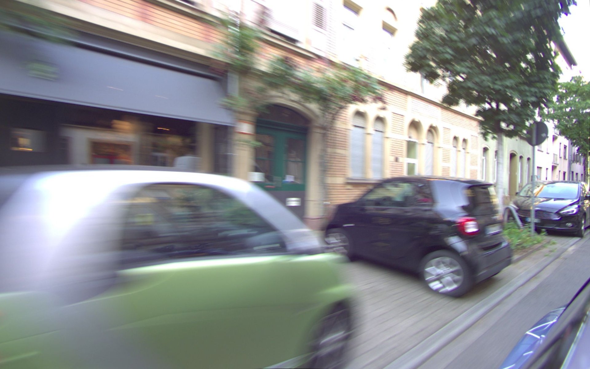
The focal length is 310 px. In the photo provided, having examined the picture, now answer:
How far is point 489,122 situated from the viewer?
22.8 feet

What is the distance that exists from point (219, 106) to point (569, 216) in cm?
988

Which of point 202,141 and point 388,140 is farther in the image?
point 388,140

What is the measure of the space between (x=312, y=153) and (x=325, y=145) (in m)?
0.49

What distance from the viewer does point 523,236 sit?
7.42 meters

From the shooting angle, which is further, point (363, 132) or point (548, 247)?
point (363, 132)

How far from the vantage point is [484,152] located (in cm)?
1677

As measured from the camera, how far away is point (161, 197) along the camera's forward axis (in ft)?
6.10

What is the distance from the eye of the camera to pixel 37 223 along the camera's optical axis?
206cm

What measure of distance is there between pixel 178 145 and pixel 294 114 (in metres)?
3.96

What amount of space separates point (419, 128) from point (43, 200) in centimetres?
1303

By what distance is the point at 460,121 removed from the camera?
1464 centimetres

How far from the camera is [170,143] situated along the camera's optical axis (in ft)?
20.7

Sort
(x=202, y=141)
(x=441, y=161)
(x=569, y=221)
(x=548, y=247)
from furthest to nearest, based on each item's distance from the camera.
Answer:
1. (x=441, y=161)
2. (x=569, y=221)
3. (x=548, y=247)
4. (x=202, y=141)

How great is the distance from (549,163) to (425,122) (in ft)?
74.4

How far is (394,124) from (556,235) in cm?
568

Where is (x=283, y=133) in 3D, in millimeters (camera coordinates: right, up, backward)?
(-202, 1184, -7864)

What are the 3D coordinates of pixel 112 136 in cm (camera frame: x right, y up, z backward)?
(-320, 76, -547)

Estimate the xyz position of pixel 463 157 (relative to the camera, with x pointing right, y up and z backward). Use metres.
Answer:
(8.74, 1.12, -15.46)

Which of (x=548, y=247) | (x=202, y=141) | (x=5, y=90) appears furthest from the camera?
(x=548, y=247)

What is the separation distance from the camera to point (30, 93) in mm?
3831

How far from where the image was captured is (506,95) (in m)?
6.89

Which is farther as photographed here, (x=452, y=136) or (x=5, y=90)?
(x=452, y=136)
